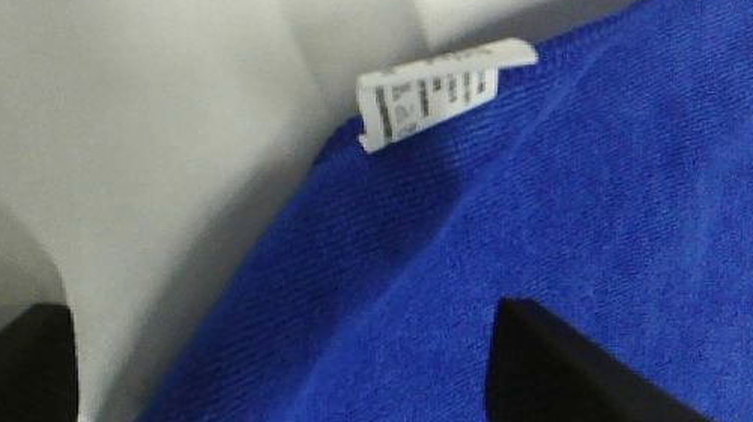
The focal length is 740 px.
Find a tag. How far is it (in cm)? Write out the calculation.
Pixel: (441, 89)
Edges: (361, 116), (530, 44)
Size in pixels = √((530 − 361)² + (116 − 44)²) = 184 px
Physical size ≈ 3.1 cm
Depth = focal length × physical size ÷ size in pixels = 740 × 3.1 ÷ 184 = 12.5 cm
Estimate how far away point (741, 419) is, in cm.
23.8
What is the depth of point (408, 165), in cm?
13.3
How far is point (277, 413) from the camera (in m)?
0.130
